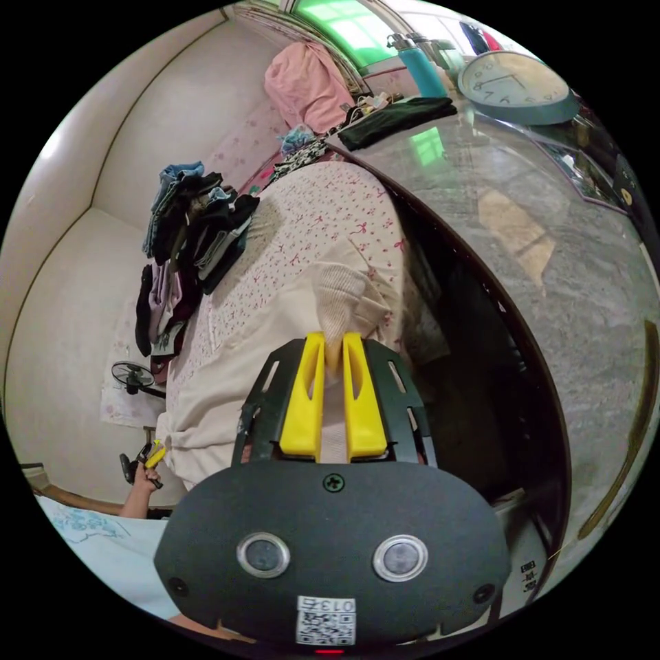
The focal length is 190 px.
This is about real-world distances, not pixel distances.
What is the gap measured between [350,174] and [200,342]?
1.956ft

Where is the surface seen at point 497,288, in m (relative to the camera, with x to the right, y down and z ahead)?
(0.136, -0.038, 0.120)

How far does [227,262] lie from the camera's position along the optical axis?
513 millimetres

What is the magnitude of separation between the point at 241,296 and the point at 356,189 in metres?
0.328

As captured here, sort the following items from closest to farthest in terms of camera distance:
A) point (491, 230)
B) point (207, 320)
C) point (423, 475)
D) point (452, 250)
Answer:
point (423, 475), point (491, 230), point (452, 250), point (207, 320)

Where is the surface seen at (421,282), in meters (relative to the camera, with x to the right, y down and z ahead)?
(0.126, -0.073, 0.247)

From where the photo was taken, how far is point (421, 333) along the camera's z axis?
0.249 metres

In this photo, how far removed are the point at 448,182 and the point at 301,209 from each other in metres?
0.316

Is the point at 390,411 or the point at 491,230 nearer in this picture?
the point at 390,411

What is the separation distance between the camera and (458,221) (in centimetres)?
14.5

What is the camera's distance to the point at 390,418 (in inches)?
2.67

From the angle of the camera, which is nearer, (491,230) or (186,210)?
(491,230)

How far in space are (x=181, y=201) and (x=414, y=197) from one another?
50.8 centimetres

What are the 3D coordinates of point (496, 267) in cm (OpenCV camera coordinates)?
(13.5, -5.6, 11.7)

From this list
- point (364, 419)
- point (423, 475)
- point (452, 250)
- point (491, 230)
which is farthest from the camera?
point (452, 250)

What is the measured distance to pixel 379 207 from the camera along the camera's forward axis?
239 mm

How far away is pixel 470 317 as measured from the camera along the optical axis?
0.457 m

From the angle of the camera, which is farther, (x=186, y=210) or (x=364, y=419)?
(x=186, y=210)

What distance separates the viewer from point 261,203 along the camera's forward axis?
23.02 inches

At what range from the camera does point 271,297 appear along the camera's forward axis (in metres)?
0.328

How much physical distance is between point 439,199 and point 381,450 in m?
0.238

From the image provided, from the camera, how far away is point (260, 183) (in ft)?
3.596

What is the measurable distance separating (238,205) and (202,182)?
173 mm
